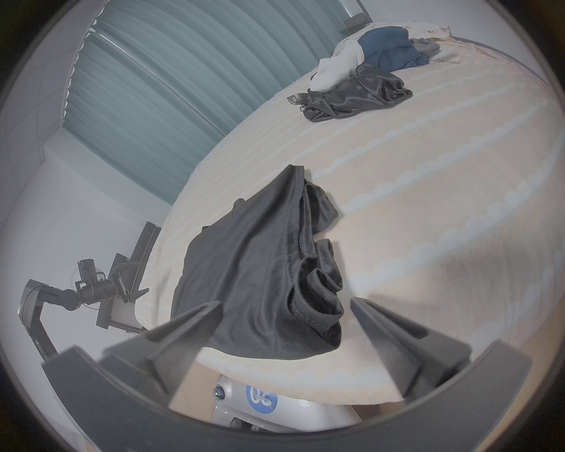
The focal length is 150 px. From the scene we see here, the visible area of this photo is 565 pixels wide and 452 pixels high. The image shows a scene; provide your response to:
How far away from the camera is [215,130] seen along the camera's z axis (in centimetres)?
140.7

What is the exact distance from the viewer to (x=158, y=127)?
1244mm

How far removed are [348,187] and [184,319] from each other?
189 mm

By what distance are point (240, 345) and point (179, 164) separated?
2238mm

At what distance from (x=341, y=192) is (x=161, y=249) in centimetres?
83.8

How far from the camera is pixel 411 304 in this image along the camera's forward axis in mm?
81

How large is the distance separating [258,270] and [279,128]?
0.419 m

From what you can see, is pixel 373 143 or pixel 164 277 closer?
pixel 373 143

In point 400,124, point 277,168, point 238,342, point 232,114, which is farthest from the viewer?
point 232,114

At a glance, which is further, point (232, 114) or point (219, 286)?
point (232, 114)

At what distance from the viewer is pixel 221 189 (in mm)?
437

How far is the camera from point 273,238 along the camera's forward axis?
0.578ft

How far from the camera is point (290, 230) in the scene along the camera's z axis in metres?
0.158

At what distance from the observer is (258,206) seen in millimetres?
213

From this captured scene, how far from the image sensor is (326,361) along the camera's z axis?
94 millimetres

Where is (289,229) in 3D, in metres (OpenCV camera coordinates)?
(0.008, 0.004, 0.158)

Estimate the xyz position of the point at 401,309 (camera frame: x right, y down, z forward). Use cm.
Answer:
(8.6, 6.0, 8.4)

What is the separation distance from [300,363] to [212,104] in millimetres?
1853

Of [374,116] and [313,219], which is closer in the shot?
[313,219]

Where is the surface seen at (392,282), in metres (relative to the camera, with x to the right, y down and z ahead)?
(0.085, 0.043, 0.098)

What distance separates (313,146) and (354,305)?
0.254 metres

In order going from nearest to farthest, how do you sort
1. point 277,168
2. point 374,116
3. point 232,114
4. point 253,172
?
point 374,116, point 277,168, point 253,172, point 232,114

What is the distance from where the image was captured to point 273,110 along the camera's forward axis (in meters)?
0.618
